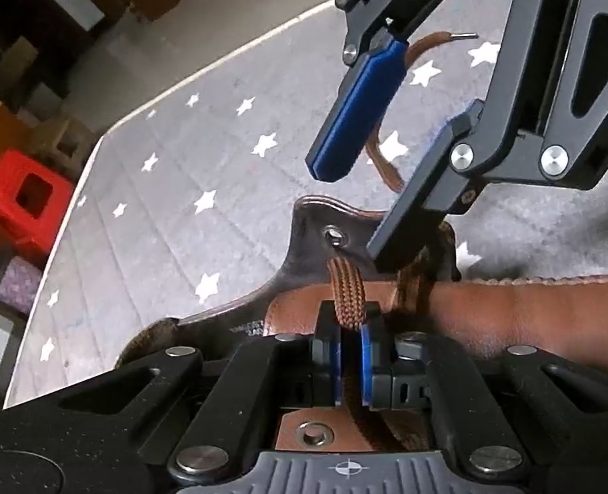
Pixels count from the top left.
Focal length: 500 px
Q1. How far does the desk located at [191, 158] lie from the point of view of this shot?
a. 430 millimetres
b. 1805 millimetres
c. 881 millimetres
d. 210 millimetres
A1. a.

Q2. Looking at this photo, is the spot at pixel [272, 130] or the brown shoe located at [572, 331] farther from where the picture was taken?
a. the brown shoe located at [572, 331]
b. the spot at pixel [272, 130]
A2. b.

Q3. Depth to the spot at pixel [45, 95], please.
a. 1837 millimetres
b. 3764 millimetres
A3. b.

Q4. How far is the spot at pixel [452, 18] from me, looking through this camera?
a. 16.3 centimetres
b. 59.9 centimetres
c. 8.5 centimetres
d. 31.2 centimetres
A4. d.

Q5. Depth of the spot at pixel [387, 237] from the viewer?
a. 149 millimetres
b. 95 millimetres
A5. a.

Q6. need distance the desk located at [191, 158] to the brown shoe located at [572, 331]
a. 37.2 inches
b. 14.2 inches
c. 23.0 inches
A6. b.

